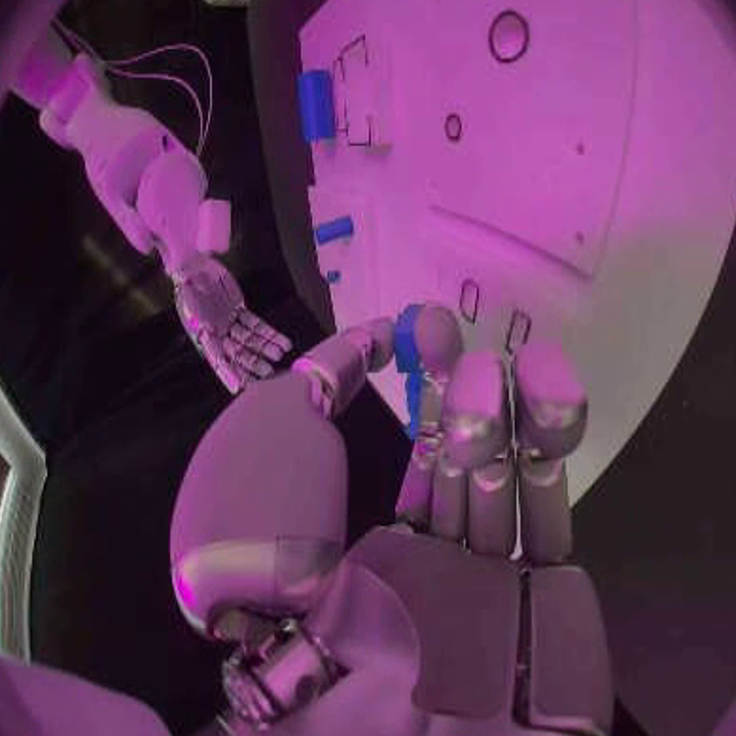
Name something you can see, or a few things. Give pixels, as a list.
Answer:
- small blue peg (409, 337)

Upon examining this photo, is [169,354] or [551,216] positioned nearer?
[551,216]

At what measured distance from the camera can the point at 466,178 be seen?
0.399 ft

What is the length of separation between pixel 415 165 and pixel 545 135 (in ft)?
0.312

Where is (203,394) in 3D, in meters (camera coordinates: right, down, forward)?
(-0.622, 0.074, 0.852)

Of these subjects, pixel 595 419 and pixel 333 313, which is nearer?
pixel 595 419

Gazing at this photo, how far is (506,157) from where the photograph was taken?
96mm

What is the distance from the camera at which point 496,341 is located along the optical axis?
14.5 centimetres

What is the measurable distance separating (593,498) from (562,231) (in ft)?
0.417

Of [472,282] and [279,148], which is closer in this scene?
[472,282]

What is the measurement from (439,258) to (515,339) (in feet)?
0.226

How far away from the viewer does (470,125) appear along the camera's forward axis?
0.105 meters

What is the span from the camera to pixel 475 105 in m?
0.096

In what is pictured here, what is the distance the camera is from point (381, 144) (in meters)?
0.164

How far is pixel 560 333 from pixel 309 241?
1.315 feet

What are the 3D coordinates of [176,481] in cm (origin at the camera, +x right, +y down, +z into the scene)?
(-60.0, 27.3, 63.8)

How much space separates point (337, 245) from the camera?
0.286 meters

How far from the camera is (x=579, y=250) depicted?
0.270 feet
